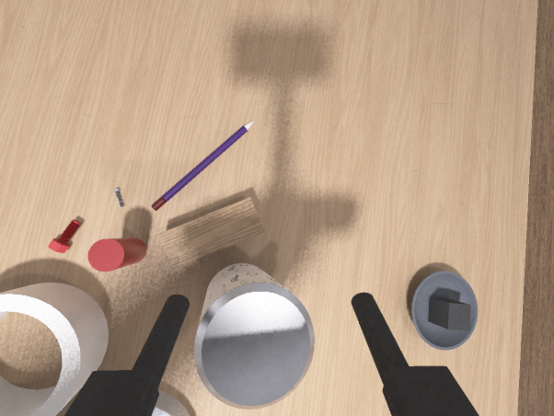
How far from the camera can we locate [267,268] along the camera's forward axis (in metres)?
0.266

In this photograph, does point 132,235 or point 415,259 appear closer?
point 132,235

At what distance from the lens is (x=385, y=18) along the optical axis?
328 millimetres

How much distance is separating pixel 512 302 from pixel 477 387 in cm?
10.8

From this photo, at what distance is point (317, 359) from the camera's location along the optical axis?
0.266 m

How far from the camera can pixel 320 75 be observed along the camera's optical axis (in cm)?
30.2

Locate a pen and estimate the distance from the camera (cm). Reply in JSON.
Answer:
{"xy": [200, 167], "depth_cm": 25.6}

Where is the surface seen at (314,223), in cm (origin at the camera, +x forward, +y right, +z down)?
(28.1, 3.9, 1.6)

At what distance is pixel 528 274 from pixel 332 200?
5.763 ft

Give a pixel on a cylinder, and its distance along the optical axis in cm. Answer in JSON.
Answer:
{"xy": [116, 253], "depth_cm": 18.5}

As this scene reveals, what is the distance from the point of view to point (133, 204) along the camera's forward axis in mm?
246

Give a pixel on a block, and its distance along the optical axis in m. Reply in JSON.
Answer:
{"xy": [211, 233], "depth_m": 0.230}

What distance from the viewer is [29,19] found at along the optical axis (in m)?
0.245

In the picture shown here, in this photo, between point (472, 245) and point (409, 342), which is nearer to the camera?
point (409, 342)

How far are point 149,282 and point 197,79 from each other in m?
0.204

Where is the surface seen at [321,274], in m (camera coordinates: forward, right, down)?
(0.277, 0.047, 0.070)

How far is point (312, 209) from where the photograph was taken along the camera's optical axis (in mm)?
282

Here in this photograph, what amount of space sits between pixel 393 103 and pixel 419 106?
0.035 metres

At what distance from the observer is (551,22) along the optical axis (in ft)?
5.467

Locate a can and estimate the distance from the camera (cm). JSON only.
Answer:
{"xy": [251, 339], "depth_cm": 13.8}

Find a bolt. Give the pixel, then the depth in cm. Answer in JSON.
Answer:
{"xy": [119, 197], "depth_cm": 24.1}
